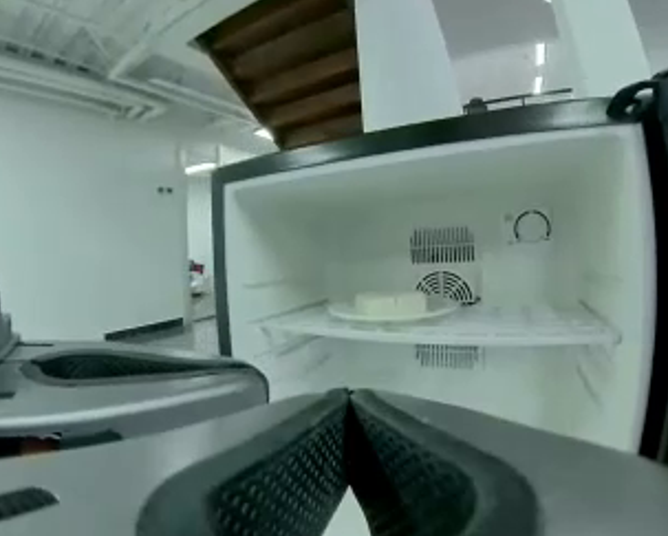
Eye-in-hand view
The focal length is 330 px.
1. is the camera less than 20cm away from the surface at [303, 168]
no
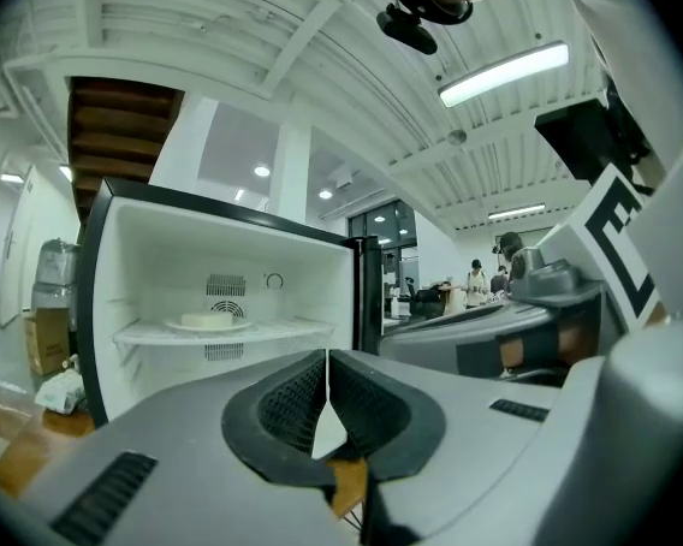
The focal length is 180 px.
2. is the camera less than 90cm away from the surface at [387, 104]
no
